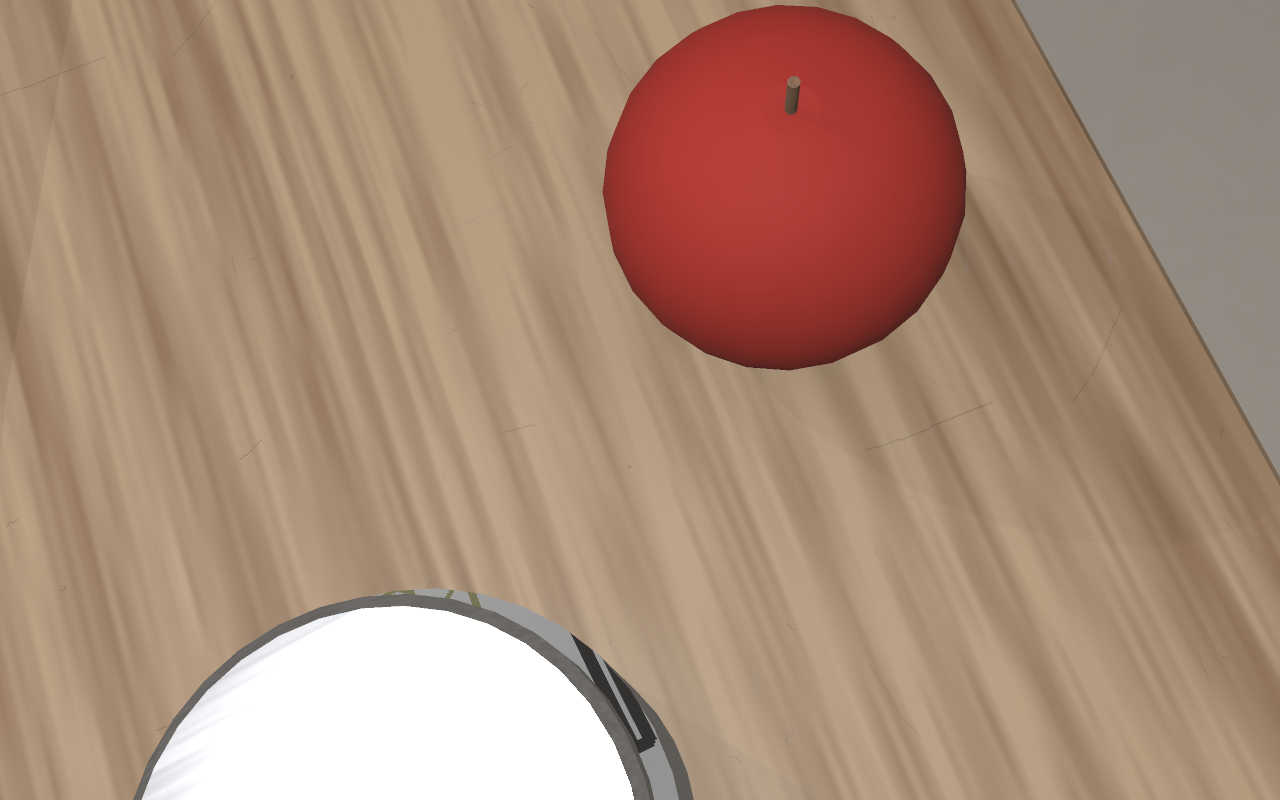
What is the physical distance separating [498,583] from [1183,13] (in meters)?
1.168

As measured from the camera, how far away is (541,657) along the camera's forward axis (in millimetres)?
178

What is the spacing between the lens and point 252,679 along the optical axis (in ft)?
0.590

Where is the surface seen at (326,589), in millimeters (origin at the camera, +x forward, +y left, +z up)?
(302, 75, -45)

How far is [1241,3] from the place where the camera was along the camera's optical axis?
1232mm

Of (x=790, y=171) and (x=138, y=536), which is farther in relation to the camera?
(x=138, y=536)

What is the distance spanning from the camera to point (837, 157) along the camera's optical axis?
246 mm

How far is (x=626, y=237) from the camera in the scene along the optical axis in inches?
10.56

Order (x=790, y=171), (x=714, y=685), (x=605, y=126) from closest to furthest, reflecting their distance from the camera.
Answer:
(x=790, y=171), (x=714, y=685), (x=605, y=126)

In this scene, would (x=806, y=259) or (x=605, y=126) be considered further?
(x=605, y=126)

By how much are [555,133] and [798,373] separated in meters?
0.091

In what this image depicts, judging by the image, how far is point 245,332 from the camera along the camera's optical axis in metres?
0.322

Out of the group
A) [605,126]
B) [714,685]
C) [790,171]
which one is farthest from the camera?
[605,126]

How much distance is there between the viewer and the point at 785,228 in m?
0.247

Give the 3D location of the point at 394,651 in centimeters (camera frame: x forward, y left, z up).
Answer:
(18.0, 3.5, -3.6)

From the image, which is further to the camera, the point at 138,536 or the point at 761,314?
the point at 138,536

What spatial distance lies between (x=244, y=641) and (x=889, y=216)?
17.8 cm

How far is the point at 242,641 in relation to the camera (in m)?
0.299

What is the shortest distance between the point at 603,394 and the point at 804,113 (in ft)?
0.306

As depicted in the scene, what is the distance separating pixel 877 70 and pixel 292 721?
0.545 ft

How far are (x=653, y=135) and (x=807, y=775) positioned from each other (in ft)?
0.474

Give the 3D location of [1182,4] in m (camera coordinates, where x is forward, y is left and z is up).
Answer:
(1.236, -0.530, 0.386)

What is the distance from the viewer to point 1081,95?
1.215m
